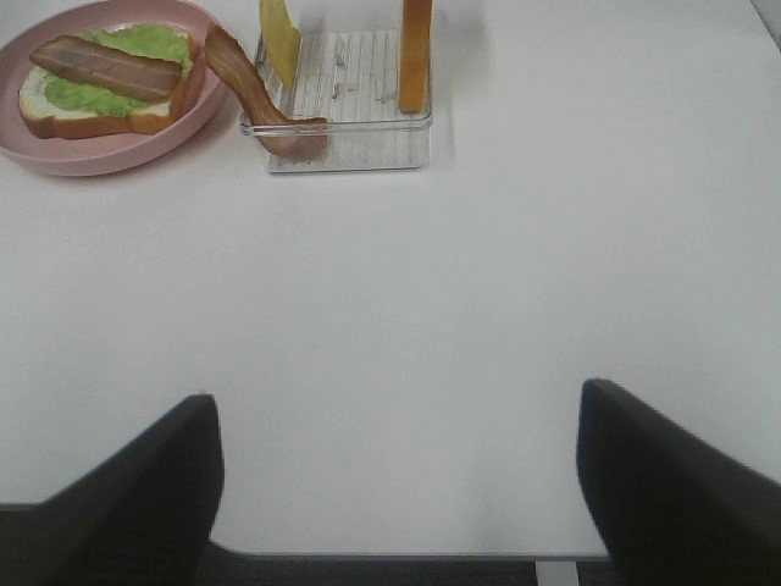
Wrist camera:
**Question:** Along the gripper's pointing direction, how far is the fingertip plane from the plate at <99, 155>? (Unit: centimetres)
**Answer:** 33.5 centimetres along the approach axis.

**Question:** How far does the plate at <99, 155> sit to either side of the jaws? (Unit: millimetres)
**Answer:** Roughly 197 millimetres left for the plate at <99, 155>.

